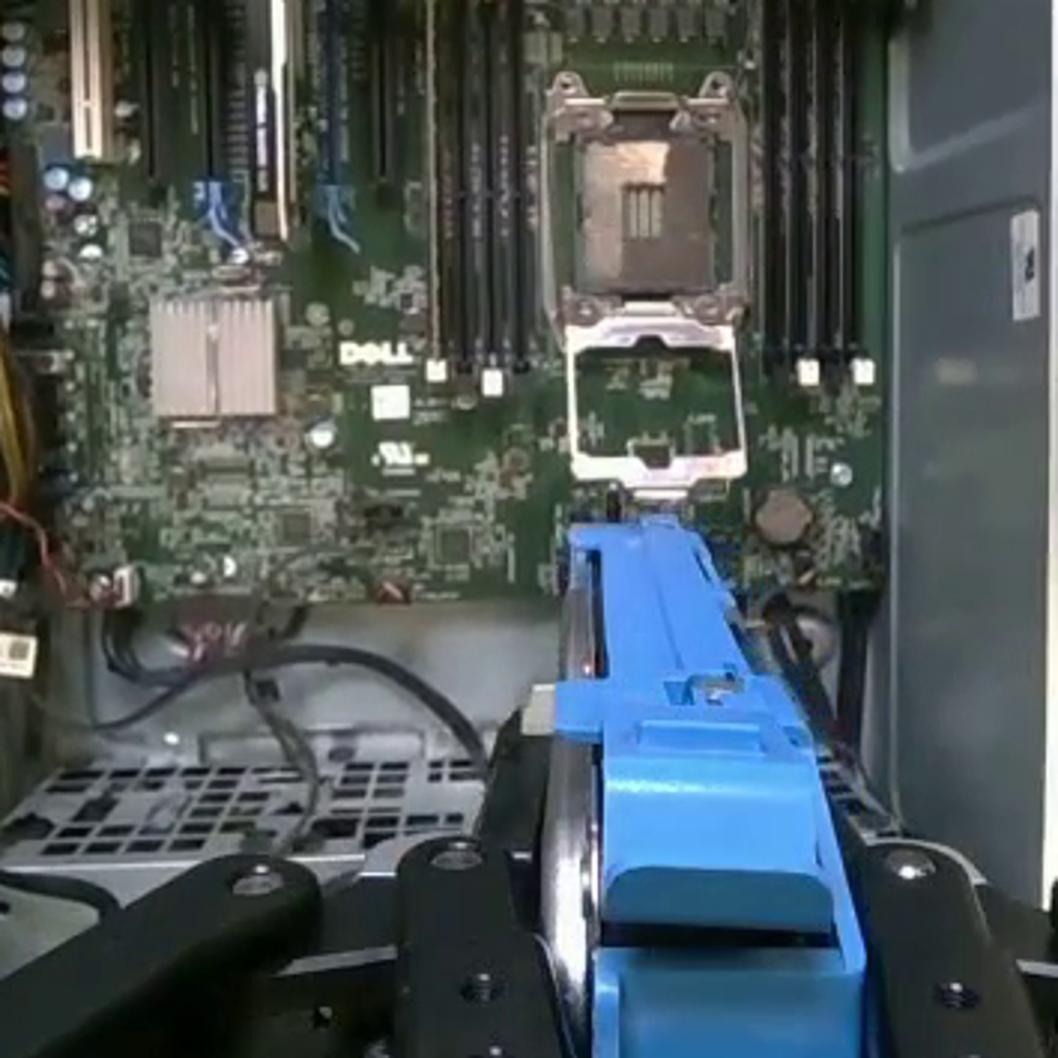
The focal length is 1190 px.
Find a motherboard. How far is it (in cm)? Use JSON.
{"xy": [446, 132], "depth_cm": 43.4}
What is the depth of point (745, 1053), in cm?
9.7
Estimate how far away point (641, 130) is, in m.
0.439
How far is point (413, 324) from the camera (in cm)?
43.8
